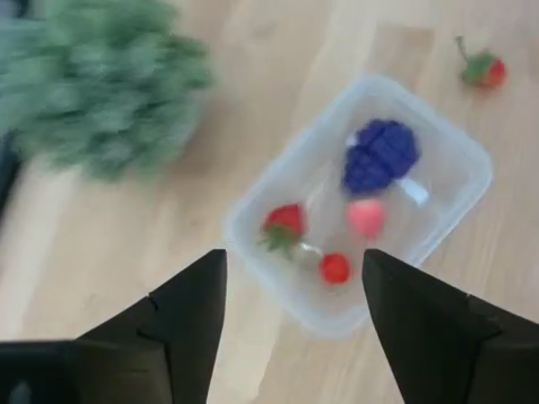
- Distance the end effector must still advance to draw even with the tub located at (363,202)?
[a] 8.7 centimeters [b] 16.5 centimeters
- b
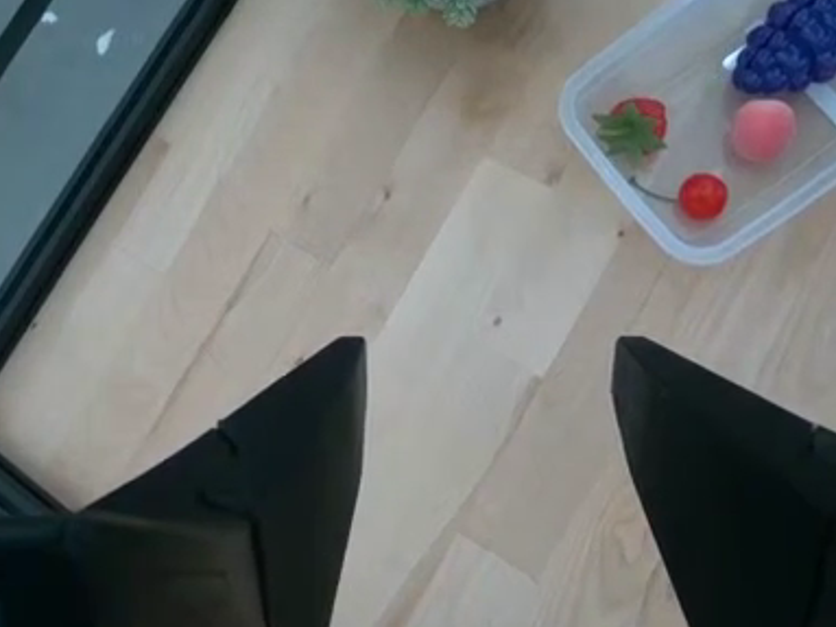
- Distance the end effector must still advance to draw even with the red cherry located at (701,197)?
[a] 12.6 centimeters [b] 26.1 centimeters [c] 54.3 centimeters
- b
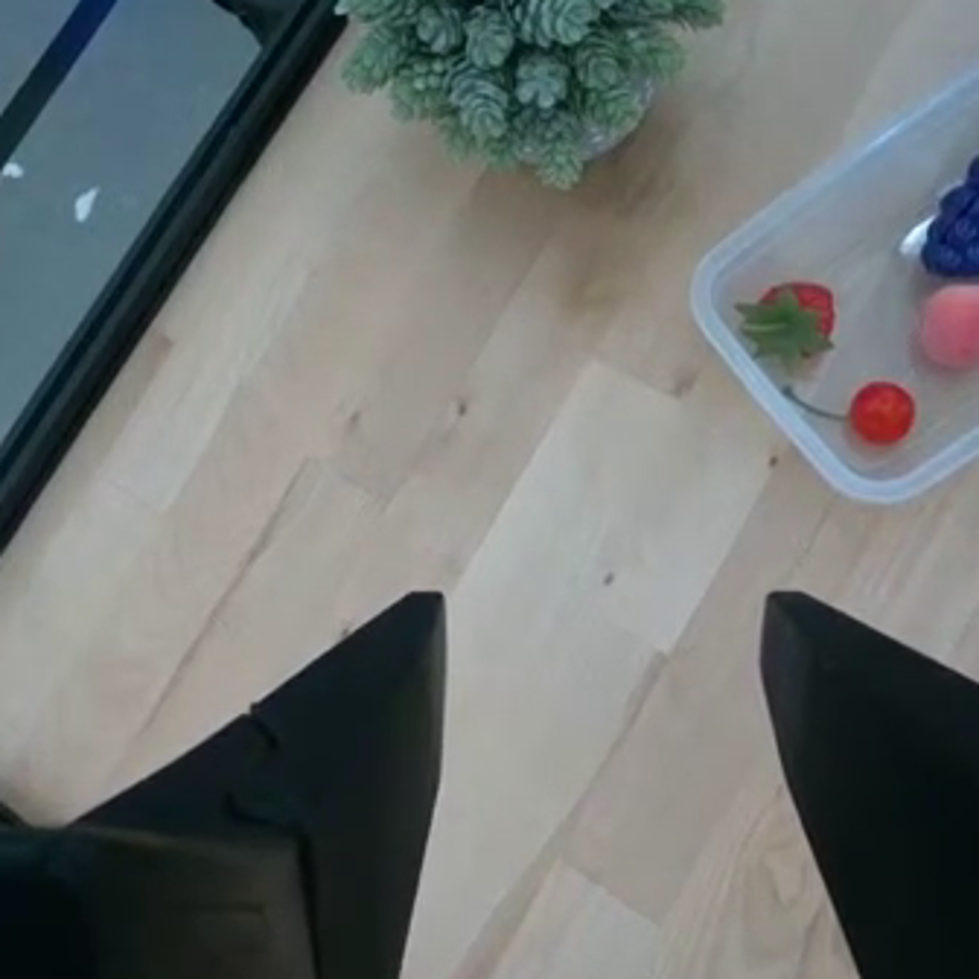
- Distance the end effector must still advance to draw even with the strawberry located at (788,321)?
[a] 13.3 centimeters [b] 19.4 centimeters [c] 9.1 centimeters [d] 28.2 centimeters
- d
